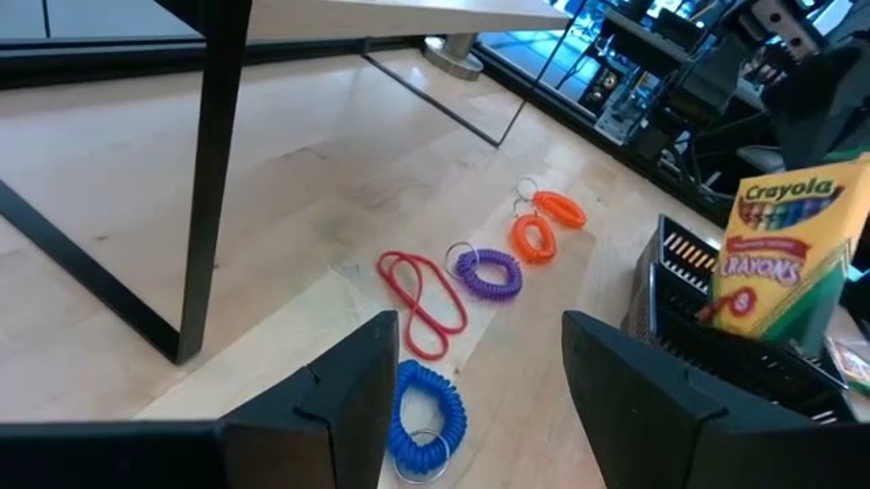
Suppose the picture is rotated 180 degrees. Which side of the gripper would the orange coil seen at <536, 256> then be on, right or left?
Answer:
left
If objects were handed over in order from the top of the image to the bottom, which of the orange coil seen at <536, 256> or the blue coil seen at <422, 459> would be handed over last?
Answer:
the blue coil
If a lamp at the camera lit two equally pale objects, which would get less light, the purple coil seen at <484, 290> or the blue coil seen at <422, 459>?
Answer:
the purple coil
